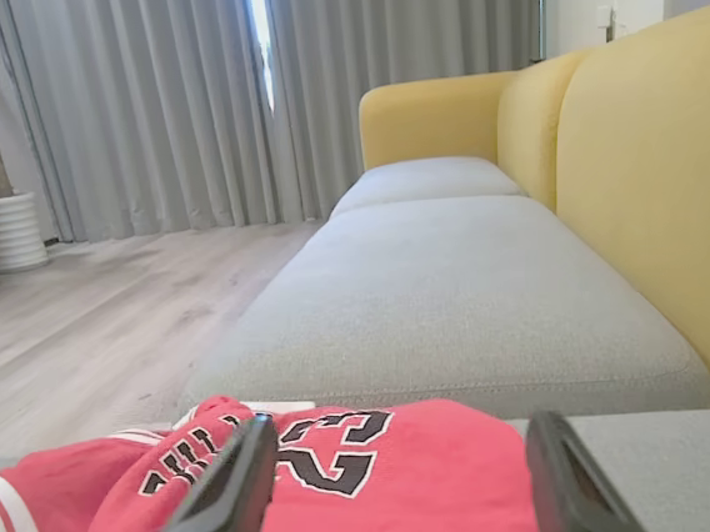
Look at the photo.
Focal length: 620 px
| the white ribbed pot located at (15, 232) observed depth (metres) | 3.17 |
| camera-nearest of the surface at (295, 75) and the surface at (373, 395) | surface at (373, 395) |
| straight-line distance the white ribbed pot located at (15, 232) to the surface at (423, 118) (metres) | 2.04 |
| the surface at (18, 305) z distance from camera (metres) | 2.53 |
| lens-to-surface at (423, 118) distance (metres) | 2.75 |
